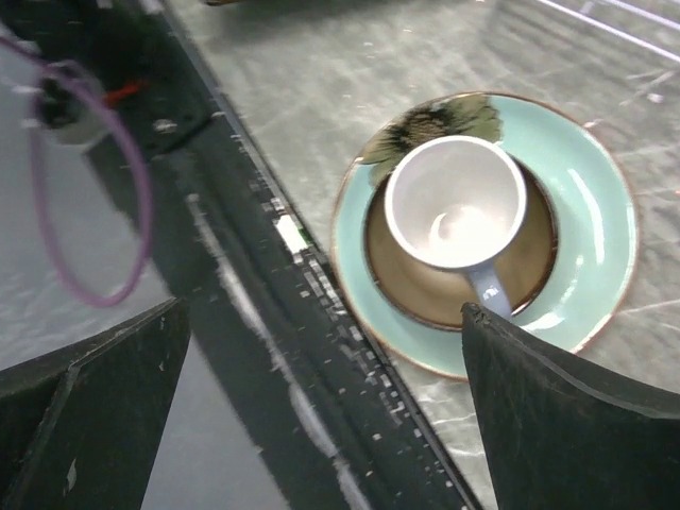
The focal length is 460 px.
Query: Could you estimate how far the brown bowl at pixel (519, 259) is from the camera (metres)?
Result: Estimated at 0.268 m.
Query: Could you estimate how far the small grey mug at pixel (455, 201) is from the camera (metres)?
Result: Estimated at 0.296 m.
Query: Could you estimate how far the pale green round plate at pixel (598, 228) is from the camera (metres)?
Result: Estimated at 0.305 m.
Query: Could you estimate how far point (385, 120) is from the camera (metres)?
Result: Estimated at 0.355 m.
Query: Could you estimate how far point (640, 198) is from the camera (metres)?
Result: Estimated at 0.314 m.
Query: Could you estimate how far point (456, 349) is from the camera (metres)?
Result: Estimated at 0.325 m.
